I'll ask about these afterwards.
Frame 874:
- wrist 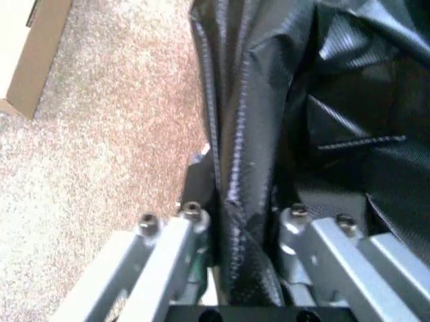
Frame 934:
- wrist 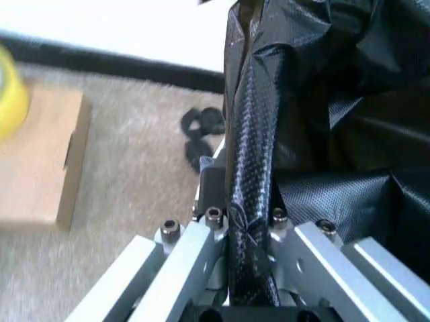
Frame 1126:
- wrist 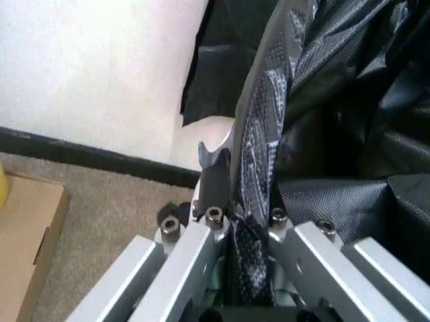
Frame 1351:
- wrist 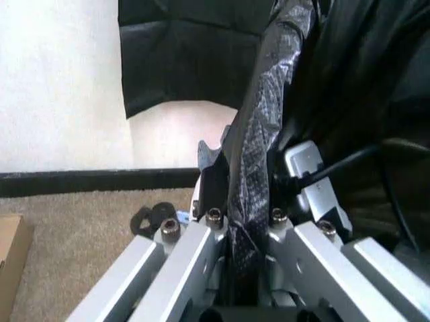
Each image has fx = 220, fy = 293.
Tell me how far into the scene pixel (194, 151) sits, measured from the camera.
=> 21.5 inches
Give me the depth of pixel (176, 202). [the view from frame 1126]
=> 22.1 inches
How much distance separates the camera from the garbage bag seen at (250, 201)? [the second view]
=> 3.6 inches
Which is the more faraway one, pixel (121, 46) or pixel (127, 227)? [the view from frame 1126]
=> Pixel (127, 227)
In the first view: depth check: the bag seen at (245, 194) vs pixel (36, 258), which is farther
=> Pixel (36, 258)
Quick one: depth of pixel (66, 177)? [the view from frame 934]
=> 13.6 inches
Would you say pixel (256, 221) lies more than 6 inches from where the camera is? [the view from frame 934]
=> Nope
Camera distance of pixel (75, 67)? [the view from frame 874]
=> 11.8 inches
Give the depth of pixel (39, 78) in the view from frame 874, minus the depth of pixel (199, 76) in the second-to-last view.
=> -2.9 inches
